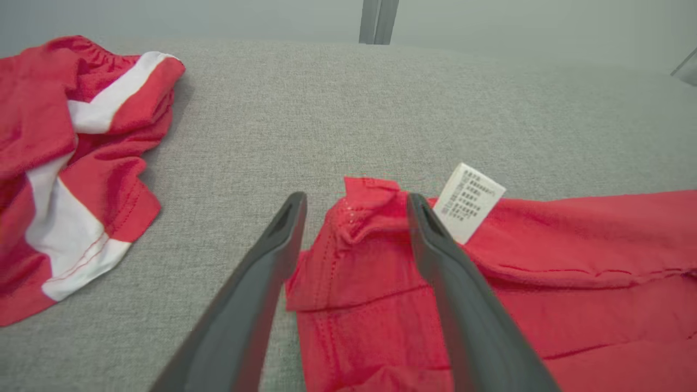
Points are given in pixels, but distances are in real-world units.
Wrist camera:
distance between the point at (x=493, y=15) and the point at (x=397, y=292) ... 707 millimetres
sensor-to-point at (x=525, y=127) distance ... 236 millimetres
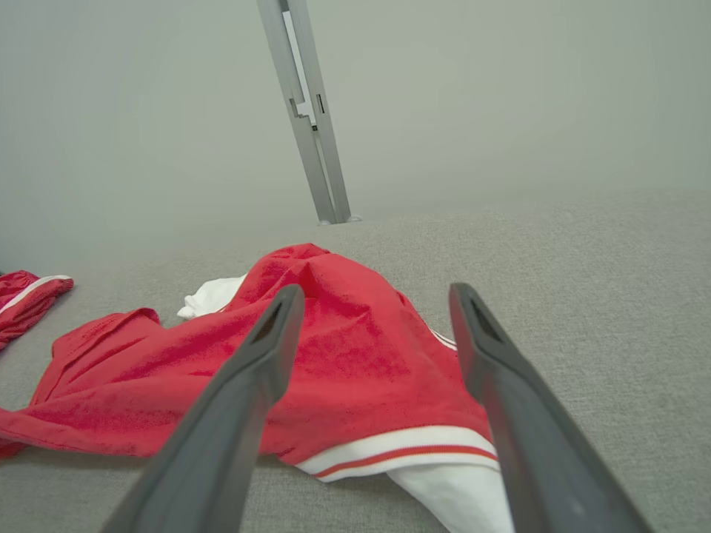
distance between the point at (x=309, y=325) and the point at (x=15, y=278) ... 485 millimetres
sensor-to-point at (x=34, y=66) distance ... 715 millimetres
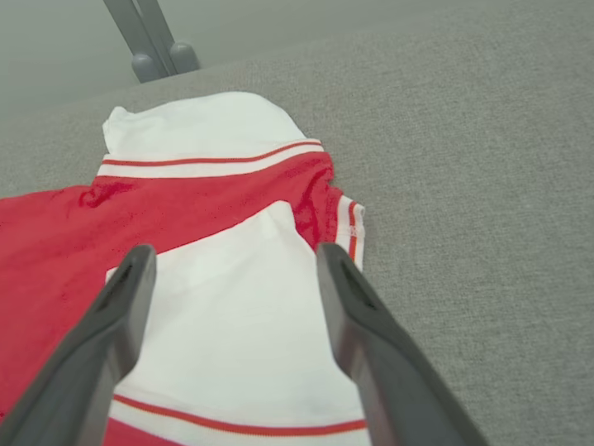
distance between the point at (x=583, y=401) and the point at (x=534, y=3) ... 306 millimetres
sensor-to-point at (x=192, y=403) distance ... 188 millimetres
